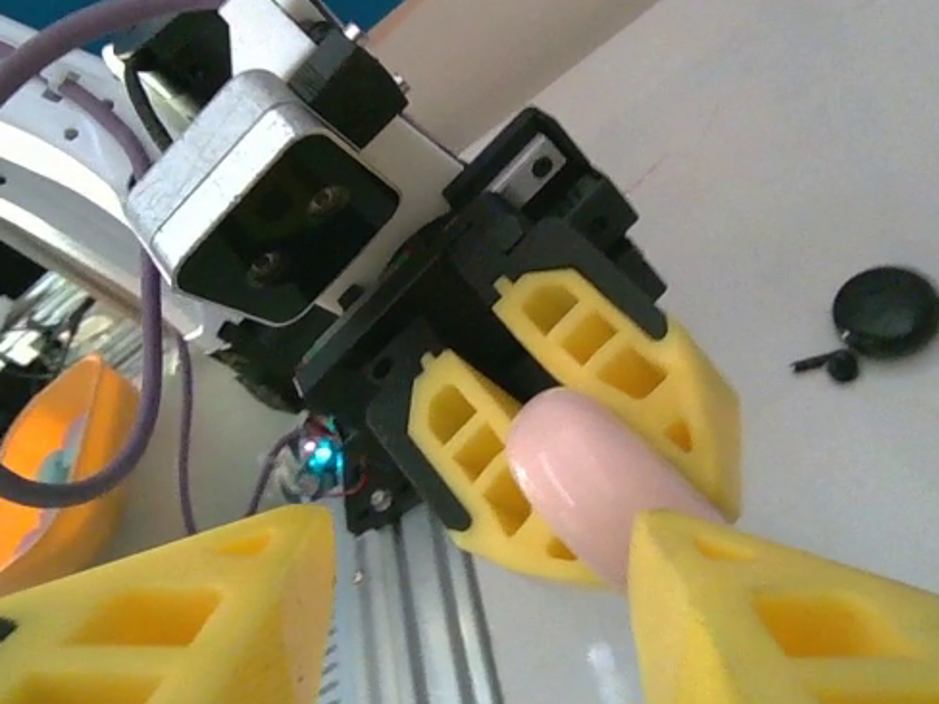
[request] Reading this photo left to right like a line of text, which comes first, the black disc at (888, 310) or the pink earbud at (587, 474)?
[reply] the pink earbud
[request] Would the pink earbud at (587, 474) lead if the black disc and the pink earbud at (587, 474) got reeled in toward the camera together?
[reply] yes
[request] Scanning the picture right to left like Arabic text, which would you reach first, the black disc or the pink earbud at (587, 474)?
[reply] the black disc
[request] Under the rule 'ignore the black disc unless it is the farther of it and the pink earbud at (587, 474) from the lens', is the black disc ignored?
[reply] no
